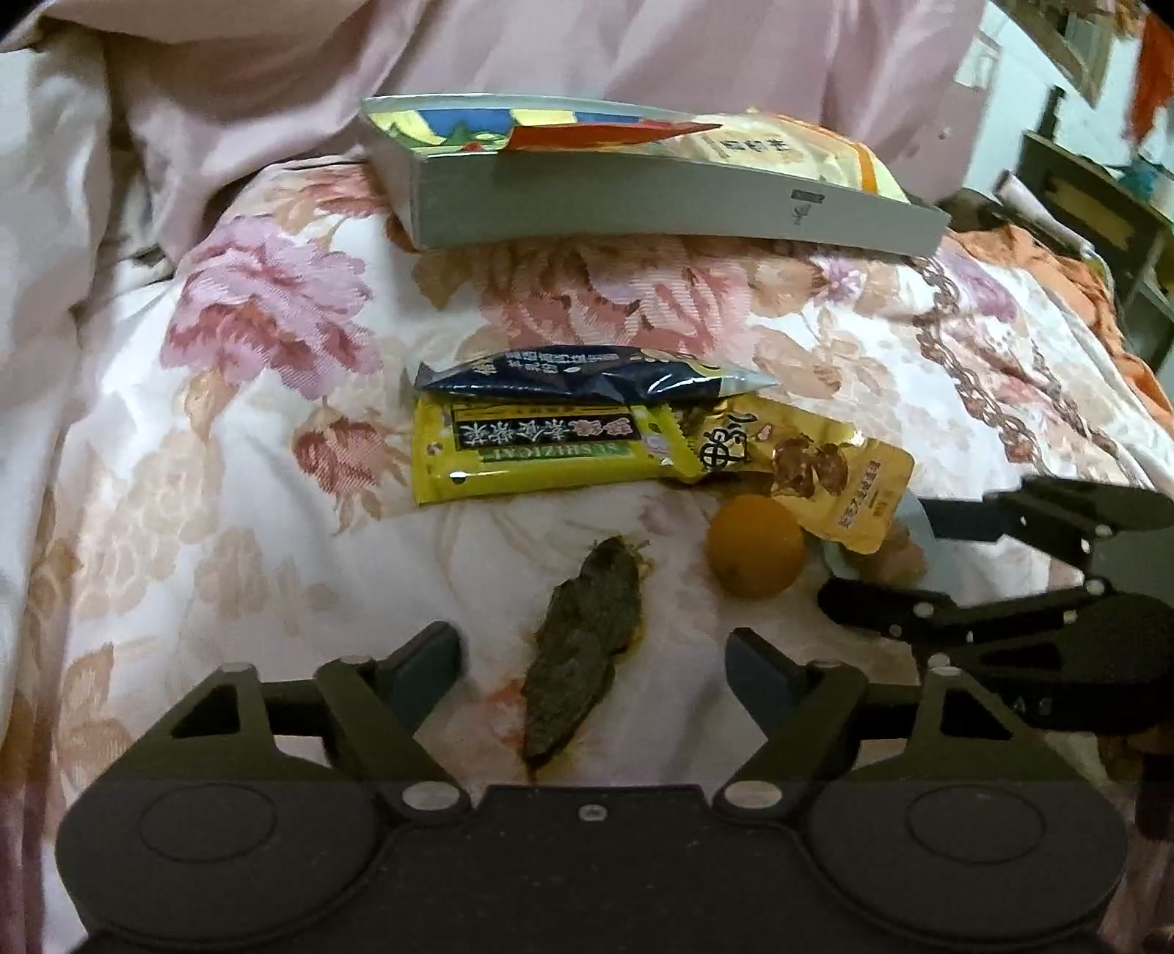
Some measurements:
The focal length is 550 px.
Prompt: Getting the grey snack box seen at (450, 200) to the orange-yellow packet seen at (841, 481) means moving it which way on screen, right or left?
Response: right

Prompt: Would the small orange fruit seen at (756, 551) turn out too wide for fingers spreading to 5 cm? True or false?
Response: false

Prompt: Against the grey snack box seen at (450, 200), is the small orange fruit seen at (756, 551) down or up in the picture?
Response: down

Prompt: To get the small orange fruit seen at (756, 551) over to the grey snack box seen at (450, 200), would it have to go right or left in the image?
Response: left

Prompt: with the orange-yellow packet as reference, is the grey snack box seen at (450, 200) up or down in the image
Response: up

